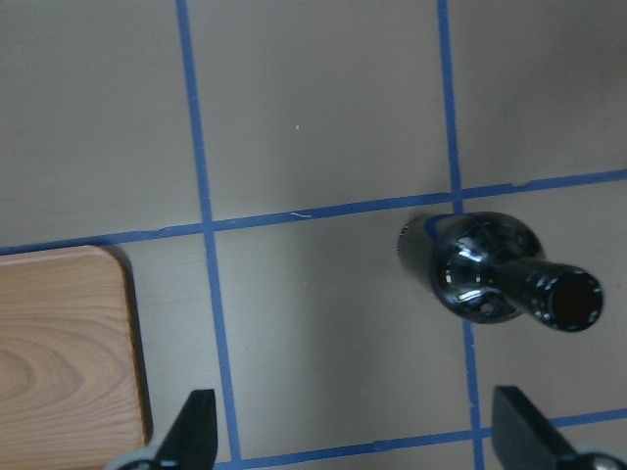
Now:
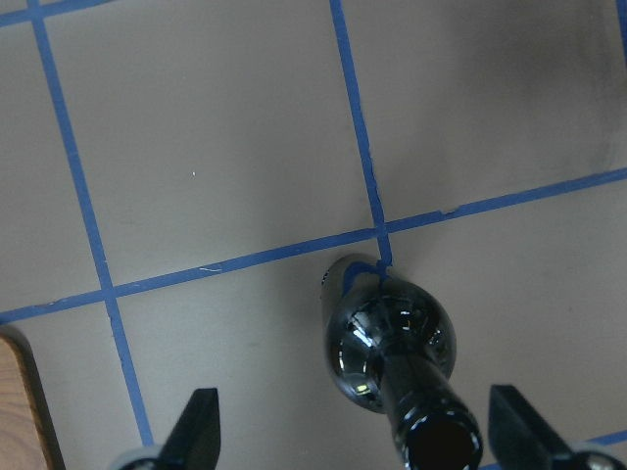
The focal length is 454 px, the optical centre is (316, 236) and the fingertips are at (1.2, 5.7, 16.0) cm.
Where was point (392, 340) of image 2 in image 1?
[499, 251]
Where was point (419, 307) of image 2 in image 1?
[519, 232]
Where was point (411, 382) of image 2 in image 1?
[531, 267]
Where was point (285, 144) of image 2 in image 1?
[381, 110]
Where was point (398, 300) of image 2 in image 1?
[498, 225]
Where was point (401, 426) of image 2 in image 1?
[535, 292]
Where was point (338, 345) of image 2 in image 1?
[445, 265]
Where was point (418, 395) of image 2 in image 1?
[543, 270]
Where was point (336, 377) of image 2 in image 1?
[441, 291]
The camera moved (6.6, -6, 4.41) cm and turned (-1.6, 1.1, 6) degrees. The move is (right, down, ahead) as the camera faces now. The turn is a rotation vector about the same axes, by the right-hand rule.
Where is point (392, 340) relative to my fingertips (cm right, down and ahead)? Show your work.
In image 1: (499, 251)
Lens distortion: small
Without the rotation = (499, 251) rotated by (1.6, -1.1, -6) degrees = (489, 220)
Parallax in y = 220 - 340 = -120 px
Pixels from centre = 220 - 236 = -16 px
Depth = (focal length · move down - pixels from centre · move ahead) / parallax = (454 · (-6) - (-16) · 4.41) / (-120) = (-2724 - (-70.56)) / (-120) = -2653.44 / (-120) = 22.1 cm
Right of the camera = (x - centre x) · depth / focal length = (392 - 316) · 22.1 / 454 = 3.7 cm
Down from the camera = (y - centre y) · depth / focal length = (340 - 236) · 22.1 / 454 = 5.1 cm
Offset = (right, down, depth) - fingertips = (3.7, 5.1, 22.1) - (1.2, 5.7, 16.0) = (2.5, -0.6, 6.1) cm
Would closing now pinch that exact spot? no
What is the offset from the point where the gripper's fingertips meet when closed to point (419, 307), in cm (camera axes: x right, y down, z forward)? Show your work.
In image 1: (519, 232)
Lens distortion: small
Without the rotation = (519, 232) rotated by (1.6, -1.1, -6) degrees = (507, 199)
Parallax in y = 199 - 307 = -108 px
Pixels from centre = 199 - 236 = -37 px
Depth = (focal length · move down - pixels from centre · move ahead) / parallax = (454 · (-6) - (-37) · 4.41) / (-108) = (-2724 - (-163.17)) / (-108) = -2560.83 / (-108) = 23.7 cm
Right of the camera = (x - centre x) · depth / focal length = (419 - 316) · 23.7 / 454 = 5.4 cm
Down from the camera = (y - centre y) · depth / focal length = (307 - 236) · 23.7 / 454 = 3.7 cm
Offset = (right, down, depth) - fingertips = (5.4, 3.7, 23.7) - (1.2, 5.7, 16.0) = (4.2, -2.0, 7.7) cm
Would closing now pinch that exact spot? no
